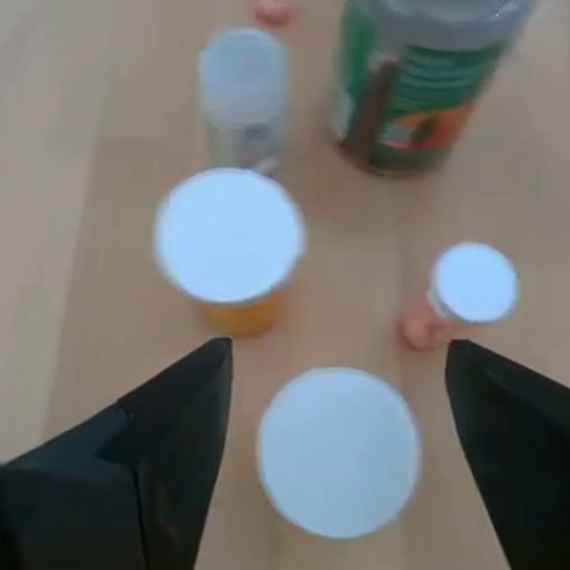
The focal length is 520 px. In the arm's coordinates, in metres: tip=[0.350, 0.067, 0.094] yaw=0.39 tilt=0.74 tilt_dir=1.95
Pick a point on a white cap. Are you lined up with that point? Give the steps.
White cap: at (339, 452)
Going straight down, the gripper lands at: (332, 402)
Gap right in the picture ≈ 0.001 m
Gap up in the picture ≈ -0.012 m
Picture right, in the arm's axes = (cos(yaw), sin(yaw)) = (cos(0.39), sin(0.39)) = (0.925, 0.380)
Picture up, in the arm's axes = (-sin(yaw), cos(yaw)) = (-0.380, 0.925)
Move = gap right * picture right + gap up * picture up = 0.001 * (0.925, 0.380) + (-0.012) * (-0.380, 0.925) = (0.005, -0.011) m
New position = tip + move = (0.350, 0.067) + (0.005, -0.011) = (0.355, 0.056) m
Length of the move = sqrt(0.005^2 + (-0.011)^2) = 0.012 m
Lined up (within 0.02 m)? 0.012 < 0.02, so yes
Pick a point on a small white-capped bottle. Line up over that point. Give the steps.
Small white-capped bottle: at (471, 300)
Going straight down, the gripper lands at: (332, 402)
Gap right in the picture ≈ 0.045 m
Gap up in the picture ≈ 0.032 m
Picture right, in the arm's axes = (cos(yaw), sin(yaw)) = (cos(0.39), sin(0.39)) = (0.925, 0.380)
Picture up, in the arm's axes = (-sin(yaw), cos(yaw)) = (-0.380, 0.925)
Move = gap right * picture right + gap up * picture up = 0.045 * (0.925, 0.380) + 0.032 * (-0.380, 0.925) = (0.029, 0.047) m
New position = tip + move = (0.350, 0.067) + (0.029, 0.047) = (0.379, 0.114) m
Length of the move = sqrt(0.029^2 + 0.047^2) = 0.055 m
Already lined up (within 0.02 m)? 0.055 >= 0.02, so no
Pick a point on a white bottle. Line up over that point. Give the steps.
White bottle: at (244, 57)
Going straight down, the gripper lands at: (332, 402)
Gap right in the picture ≈ -0.029 m
Gap up in the picture ≈ 0.122 m
Picture right, in the arm's axes = (cos(yaw), sin(yaw)) = (cos(0.39), sin(0.39)) = (0.925, 0.380)
Picture up, in the arm's axes = (-sin(yaw), cos(yaw)) = (-0.380, 0.925)
Move = gap right * picture right + gap up * picture up = -0.029 * (0.925, 0.380) + 0.122 * (-0.380, 0.925) = (-0.073, 0.102) m
New position = tip + move = (0.350, 0.067) + (-0.073, 0.102) = (0.277, 0.169) m
Length of the move = sqrt((-0.073)^2 + 0.102^2) = 0.125 m
Already lined up (within 0.02 m)? 0.125 >= 0.02, so no
